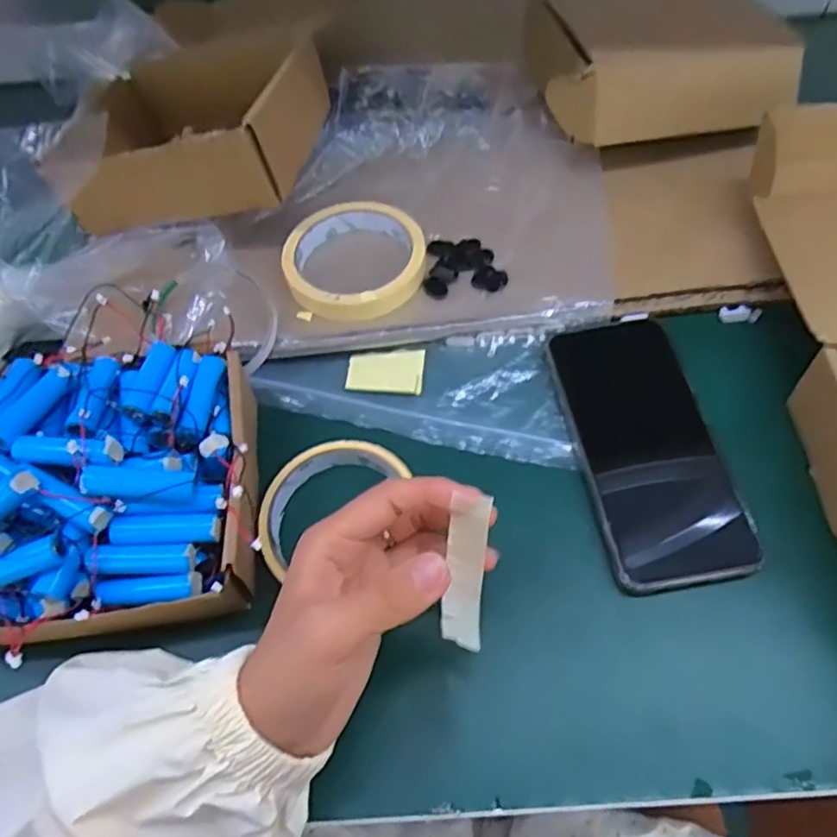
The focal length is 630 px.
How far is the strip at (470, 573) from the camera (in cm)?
26.8
